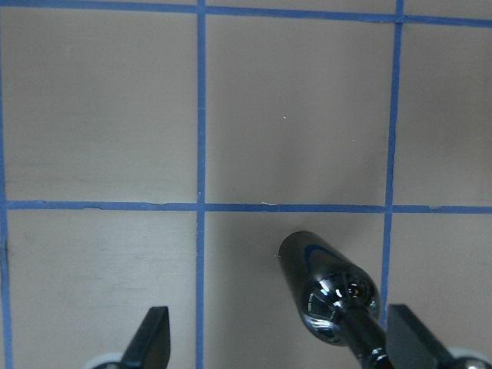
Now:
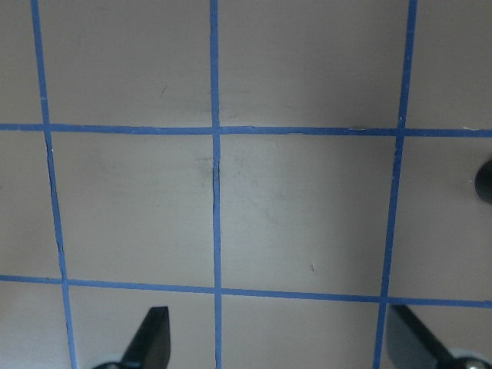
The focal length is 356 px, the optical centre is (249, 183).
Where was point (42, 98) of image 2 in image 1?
out of view
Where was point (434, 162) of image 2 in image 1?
[237, 237]
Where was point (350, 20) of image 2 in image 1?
[141, 96]
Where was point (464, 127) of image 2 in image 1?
[263, 202]
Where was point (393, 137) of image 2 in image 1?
[193, 212]
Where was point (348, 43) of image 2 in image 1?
[141, 118]
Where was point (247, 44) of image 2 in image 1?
[34, 116]
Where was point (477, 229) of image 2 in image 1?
[287, 305]
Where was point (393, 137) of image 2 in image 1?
[194, 212]
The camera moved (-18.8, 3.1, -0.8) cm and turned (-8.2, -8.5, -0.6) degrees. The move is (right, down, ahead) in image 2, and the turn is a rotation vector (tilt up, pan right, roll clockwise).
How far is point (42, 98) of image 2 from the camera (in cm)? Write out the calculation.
In image 1: out of view, so can't triangulate
Depth ~ 48.9 cm
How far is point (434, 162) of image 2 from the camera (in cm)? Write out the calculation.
In image 1: (237, 237)
Lens distortion: small
With the camera's turn undone = (237, 237) rotated by (8.2, 8.5, 0.6) degrees = (290, 186)
Disparity in x = 290 - 434 = -144 px
Pixels from centre = 290 - 249 = 41 px
Depth = (focal length * move right - pixels from centre * move ahead) / disparity = (356 * (-18.8) - 41 * (-0.8)) / (-144) = (-6692.8 - (-32.8)) / (-144) = -6660 / (-144) = 46.2 cm
